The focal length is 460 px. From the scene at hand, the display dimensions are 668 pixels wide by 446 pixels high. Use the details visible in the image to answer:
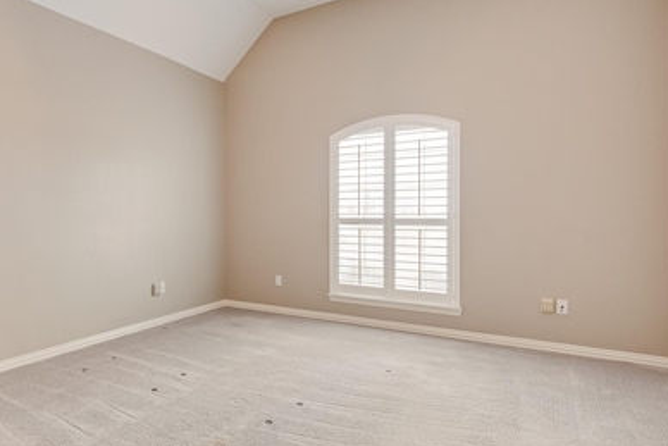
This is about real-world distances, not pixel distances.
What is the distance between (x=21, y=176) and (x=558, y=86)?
4268mm

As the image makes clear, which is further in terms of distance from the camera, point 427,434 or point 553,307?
point 553,307

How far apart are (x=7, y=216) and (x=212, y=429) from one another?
215 cm

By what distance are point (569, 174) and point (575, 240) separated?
0.52 meters

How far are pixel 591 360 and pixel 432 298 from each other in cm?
122

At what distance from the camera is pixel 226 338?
404cm

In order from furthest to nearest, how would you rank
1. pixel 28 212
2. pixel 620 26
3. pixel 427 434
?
pixel 620 26
pixel 28 212
pixel 427 434

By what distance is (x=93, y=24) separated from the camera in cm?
358

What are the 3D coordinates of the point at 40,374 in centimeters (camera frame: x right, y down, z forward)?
(-206, 106, 292)

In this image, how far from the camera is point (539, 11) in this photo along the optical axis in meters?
4.12

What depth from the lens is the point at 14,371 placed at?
2.95 meters

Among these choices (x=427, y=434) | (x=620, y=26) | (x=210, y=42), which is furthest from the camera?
(x=210, y=42)

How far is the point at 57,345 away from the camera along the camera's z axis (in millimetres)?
3361

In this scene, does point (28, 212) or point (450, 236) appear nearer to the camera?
point (28, 212)

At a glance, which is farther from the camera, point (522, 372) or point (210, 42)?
point (210, 42)

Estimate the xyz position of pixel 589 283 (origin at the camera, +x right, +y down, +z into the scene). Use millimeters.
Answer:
(1925, 462, 4062)

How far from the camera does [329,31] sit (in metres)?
4.83

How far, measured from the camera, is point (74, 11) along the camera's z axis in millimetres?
3374

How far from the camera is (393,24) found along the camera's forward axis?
4564mm

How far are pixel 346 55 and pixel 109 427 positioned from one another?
3957 mm

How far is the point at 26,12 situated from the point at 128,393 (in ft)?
9.33

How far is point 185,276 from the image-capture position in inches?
188

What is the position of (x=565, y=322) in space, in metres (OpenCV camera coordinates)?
(1.78, 0.79, 4.13)
